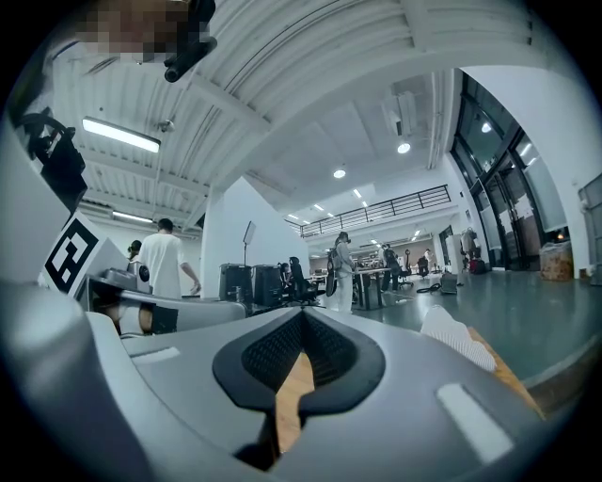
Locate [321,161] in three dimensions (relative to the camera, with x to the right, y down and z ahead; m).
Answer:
(0.764, -3.262, 5.555)

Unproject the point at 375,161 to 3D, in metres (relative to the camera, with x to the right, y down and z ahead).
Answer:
(3.163, -3.356, 5.349)

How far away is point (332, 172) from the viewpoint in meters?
6.195

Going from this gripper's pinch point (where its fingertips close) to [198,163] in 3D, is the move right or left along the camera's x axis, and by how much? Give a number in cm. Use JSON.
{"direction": "left", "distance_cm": 168.4}

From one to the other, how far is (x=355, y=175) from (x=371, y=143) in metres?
1.801

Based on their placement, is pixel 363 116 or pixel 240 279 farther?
pixel 363 116

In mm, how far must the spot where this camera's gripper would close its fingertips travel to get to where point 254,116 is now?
1848

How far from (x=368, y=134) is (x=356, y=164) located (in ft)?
5.284

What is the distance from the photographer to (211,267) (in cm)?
200.4

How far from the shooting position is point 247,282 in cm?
250.2

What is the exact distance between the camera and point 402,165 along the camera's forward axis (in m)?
5.036

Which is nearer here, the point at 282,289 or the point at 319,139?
the point at 282,289

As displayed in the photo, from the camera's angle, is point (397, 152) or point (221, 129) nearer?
point (221, 129)

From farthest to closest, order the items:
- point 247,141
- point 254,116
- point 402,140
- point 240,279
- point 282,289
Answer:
1. point 402,140
2. point 282,289
3. point 240,279
4. point 247,141
5. point 254,116

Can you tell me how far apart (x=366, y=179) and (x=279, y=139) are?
5731 mm

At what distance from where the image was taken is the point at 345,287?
2.229 meters

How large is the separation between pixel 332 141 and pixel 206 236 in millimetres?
5096

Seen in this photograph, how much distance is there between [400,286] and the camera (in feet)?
11.832

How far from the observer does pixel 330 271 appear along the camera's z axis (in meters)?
2.451

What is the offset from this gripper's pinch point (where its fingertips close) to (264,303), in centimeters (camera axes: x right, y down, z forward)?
(-77.6, 127.7, 258.2)

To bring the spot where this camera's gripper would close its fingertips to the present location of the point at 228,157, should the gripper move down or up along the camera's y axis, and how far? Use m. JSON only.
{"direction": "up", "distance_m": 1.287}

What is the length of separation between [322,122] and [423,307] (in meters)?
5.515

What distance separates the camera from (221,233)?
2229 millimetres

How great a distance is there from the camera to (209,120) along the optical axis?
3.955ft

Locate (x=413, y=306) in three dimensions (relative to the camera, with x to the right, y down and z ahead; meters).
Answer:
(1.959, 1.211, 2.004)

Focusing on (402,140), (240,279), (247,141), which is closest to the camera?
(247,141)

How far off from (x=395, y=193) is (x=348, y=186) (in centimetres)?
221.6
